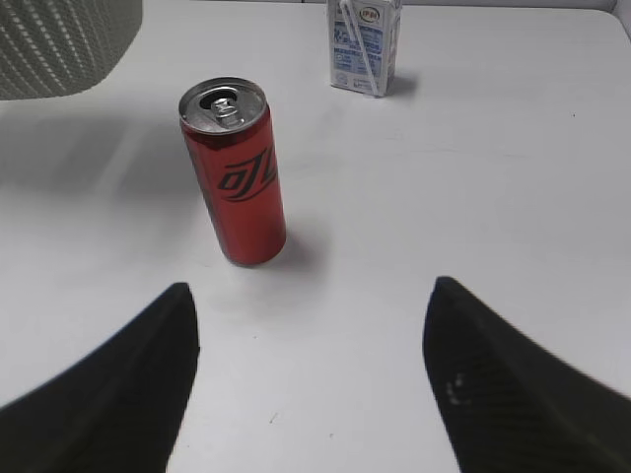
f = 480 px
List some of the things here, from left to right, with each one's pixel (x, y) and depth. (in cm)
red soda can: [226, 123], 28.1 cm
white drink carton: [378, 22], 44.9 cm

